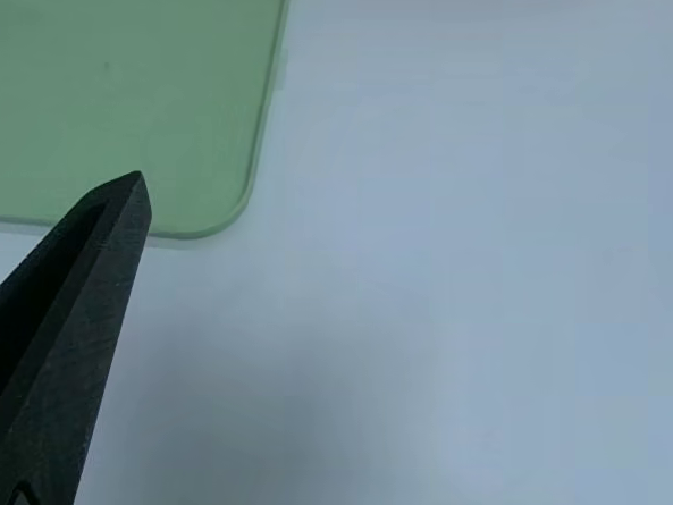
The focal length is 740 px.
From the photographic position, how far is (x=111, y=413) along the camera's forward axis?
0.359 metres

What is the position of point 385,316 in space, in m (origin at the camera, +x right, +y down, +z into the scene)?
(0.025, 0.032, 0.375)

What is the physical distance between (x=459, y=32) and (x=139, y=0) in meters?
0.203

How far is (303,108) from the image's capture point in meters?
0.430

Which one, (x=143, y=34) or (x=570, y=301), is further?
(x=143, y=34)

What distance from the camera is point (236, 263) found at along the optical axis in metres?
0.390

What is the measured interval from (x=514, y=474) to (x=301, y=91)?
243 millimetres

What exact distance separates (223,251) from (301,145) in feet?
0.252

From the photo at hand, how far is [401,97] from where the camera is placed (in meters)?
0.432

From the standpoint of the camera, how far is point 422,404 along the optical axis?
356mm

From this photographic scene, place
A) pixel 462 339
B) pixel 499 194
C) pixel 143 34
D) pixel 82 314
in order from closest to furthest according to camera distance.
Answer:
pixel 82 314
pixel 462 339
pixel 499 194
pixel 143 34

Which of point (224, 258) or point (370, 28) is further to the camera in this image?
point (370, 28)

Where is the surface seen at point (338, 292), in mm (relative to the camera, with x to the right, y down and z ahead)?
(2, 20, 381)

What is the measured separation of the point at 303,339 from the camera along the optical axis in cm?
37.1

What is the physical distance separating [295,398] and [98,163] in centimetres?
17.5

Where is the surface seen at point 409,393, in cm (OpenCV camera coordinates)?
(3.5, 6.8, 35.9)

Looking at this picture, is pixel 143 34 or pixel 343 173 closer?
pixel 343 173

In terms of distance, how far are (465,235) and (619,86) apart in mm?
140

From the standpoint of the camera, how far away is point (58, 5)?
46.6cm

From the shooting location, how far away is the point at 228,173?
41.2cm

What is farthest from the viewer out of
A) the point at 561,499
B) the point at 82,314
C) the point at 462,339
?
the point at 462,339

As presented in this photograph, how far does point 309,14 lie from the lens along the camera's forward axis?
0.462 meters

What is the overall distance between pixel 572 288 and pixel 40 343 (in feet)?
1.096
